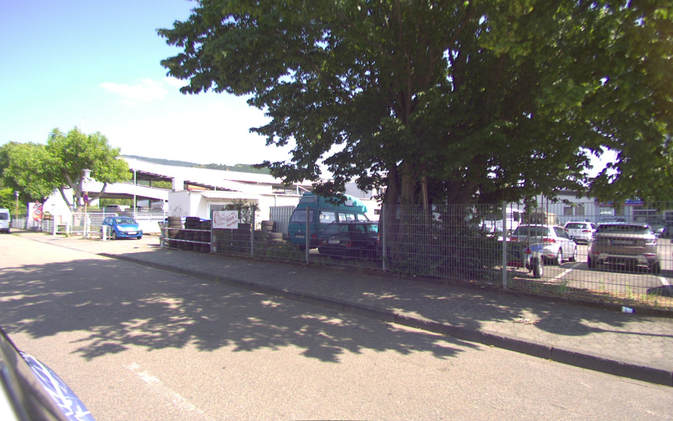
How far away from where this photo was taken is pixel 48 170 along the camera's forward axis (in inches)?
1257

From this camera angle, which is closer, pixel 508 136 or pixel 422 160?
pixel 508 136

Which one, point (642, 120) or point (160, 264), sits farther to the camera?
point (160, 264)

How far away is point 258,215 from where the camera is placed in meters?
12.5

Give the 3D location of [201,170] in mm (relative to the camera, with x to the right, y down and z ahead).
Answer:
(-19393, -5626, 52277)

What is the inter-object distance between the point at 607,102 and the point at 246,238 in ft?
35.1

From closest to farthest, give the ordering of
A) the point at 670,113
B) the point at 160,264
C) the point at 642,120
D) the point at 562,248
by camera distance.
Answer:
1. the point at 642,120
2. the point at 670,113
3. the point at 160,264
4. the point at 562,248

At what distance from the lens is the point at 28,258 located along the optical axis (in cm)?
1278

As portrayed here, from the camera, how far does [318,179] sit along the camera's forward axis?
11.9m

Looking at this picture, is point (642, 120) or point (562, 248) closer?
point (642, 120)

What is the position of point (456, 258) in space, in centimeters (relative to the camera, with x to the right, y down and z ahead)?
(289, 108, 803)

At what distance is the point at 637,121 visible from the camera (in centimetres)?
576

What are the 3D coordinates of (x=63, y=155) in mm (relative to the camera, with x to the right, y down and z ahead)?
(-25194, -4881, 32857)

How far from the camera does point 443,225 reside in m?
8.69

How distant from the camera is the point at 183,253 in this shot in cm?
1334

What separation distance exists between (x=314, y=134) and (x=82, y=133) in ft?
111

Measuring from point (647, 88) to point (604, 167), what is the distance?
6.13 ft

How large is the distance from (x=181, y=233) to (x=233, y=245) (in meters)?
3.81

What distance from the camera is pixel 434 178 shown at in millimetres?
8465

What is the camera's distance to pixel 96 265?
11046mm

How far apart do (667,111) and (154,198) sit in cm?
4701

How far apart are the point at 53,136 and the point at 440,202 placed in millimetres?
39065

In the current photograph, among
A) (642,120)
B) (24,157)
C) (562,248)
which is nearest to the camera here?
(642,120)
